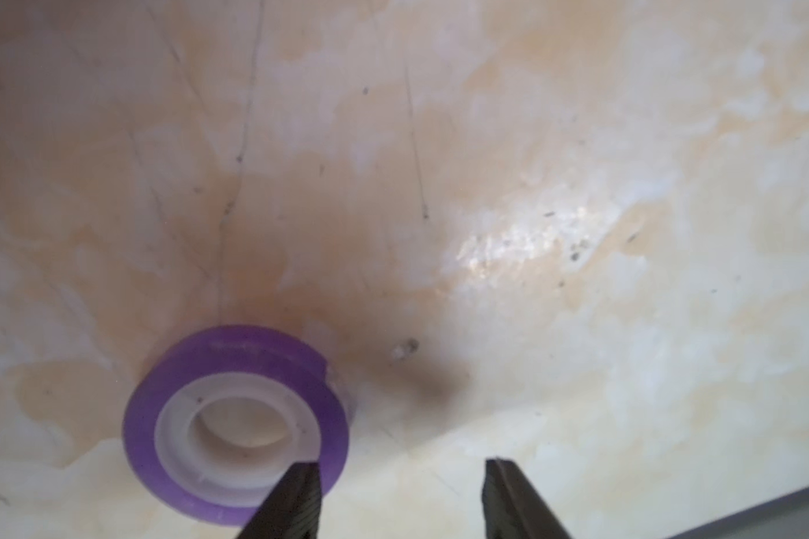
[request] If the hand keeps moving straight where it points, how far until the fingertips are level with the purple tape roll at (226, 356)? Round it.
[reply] 0.01 m
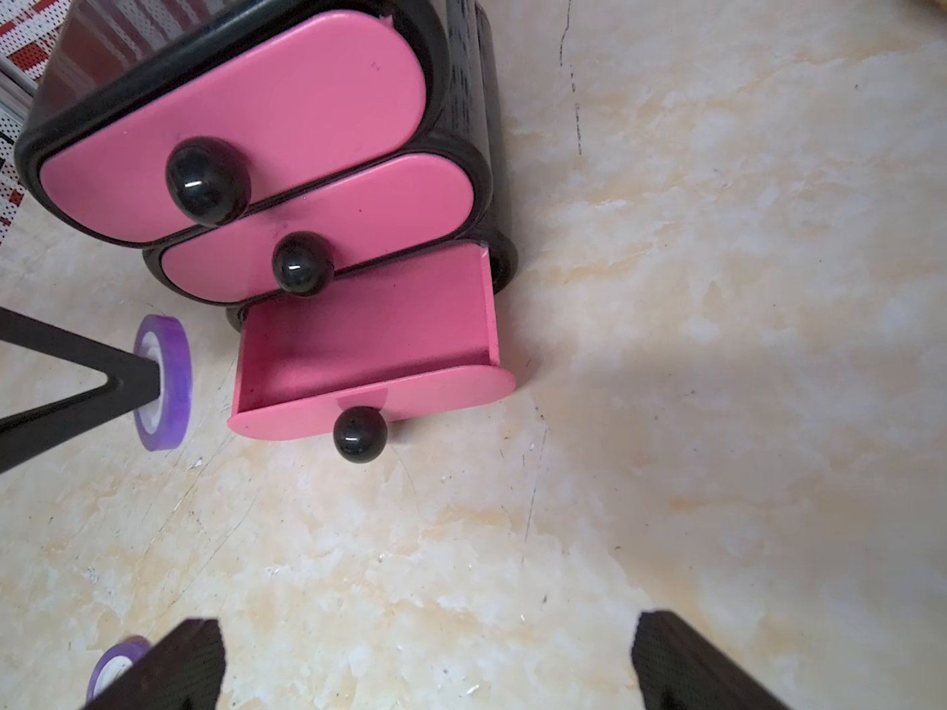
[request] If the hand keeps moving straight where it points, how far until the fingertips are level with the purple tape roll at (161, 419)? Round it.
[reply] 0.11 m
